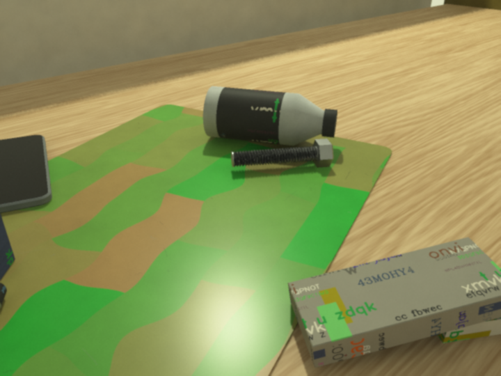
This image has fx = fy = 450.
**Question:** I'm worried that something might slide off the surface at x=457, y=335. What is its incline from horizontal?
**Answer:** 90°

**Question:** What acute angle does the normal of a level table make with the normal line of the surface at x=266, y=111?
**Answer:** 56°

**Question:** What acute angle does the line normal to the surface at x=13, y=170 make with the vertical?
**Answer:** 0°

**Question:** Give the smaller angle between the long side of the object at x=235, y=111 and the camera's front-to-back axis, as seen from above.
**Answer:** 76°

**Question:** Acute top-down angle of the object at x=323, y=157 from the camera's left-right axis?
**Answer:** 10°

